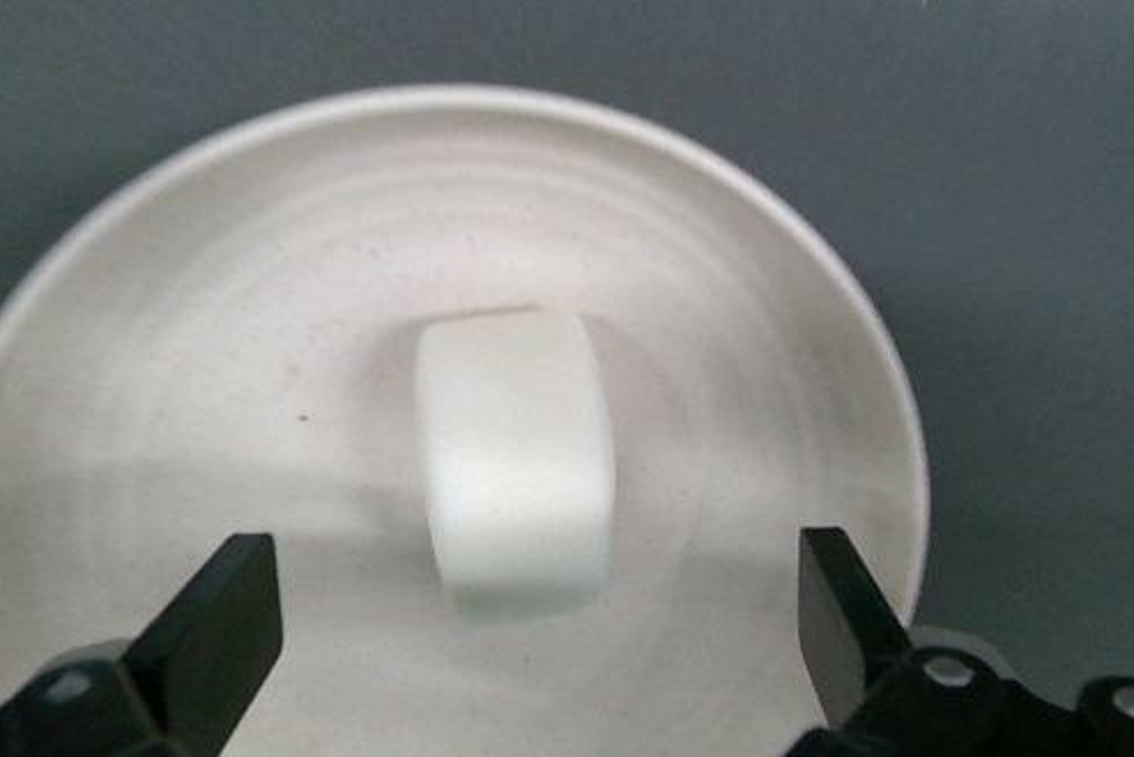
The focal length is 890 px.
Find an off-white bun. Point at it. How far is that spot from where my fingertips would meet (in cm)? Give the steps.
Where the fingertips would meet: pixel (542, 588), depth: about 16.4 cm
Off-white bun: pixel (516, 461), depth: about 18.3 cm
Ahead = object depth - fingertip depth = 18.3 - 16.4 = 1.9 cm
Right of the fingertips: about -0.6 cm
Down from the fingertips: about -1.9 cm
Distance = sqrt(ahead^2 + right^2 + down^2) = sqrt(1.9^2 + (-0.6)^2 + (-1.9)^2) = 2.8 cm
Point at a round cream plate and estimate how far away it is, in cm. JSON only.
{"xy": [132, 378], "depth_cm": 17.7}
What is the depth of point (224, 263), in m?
0.18
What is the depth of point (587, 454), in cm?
18.6
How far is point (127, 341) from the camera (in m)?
0.17
